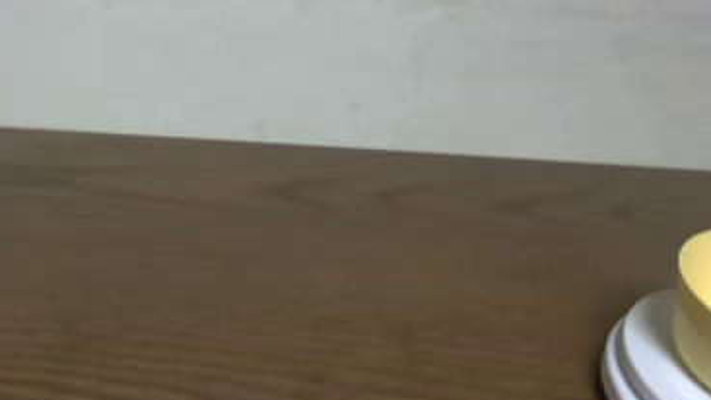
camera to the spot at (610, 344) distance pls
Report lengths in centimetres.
Maybe 34.2 centimetres.
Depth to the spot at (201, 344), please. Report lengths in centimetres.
34.9 centimetres or so.
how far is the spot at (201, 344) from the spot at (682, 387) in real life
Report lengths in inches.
Around 9.8 inches, point to point.
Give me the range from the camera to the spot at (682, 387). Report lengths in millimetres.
It's 299 millimetres away.
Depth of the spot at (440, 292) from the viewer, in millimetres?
The spot at (440, 292) sits about 417 millimetres away.
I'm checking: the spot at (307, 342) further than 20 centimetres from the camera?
Yes.
